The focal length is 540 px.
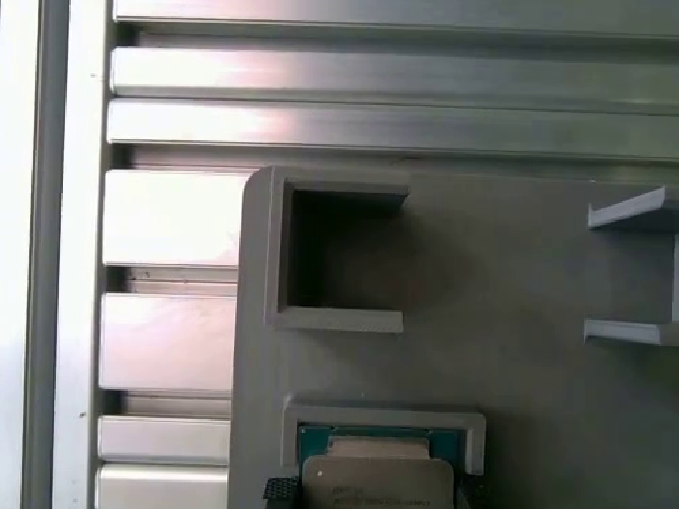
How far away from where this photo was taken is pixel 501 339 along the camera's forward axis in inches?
6.49

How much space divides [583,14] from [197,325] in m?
0.16

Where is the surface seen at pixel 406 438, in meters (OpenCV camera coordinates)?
(0.019, 0.053, 0.153)

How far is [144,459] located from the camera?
0.17 metres

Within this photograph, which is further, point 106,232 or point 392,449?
point 106,232

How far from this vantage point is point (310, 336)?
0.17 metres

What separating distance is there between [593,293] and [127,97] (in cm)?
16.2

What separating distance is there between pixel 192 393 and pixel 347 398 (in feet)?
0.17

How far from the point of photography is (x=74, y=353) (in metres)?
0.17

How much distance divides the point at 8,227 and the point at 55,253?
0.02 m

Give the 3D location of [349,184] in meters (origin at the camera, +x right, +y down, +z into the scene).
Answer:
(0.002, -0.017, 0.131)

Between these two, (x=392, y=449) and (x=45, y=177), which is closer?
(x=392, y=449)

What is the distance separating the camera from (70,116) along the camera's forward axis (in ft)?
0.58

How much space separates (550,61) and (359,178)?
3.59 inches

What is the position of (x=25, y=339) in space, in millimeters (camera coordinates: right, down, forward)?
(-101, 27, 172)

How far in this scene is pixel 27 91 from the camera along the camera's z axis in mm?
177

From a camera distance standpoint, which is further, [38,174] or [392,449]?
[38,174]

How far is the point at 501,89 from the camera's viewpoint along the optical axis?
17.8cm

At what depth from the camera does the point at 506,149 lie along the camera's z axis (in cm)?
17.6

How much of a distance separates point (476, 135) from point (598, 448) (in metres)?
0.10

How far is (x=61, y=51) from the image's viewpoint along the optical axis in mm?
181
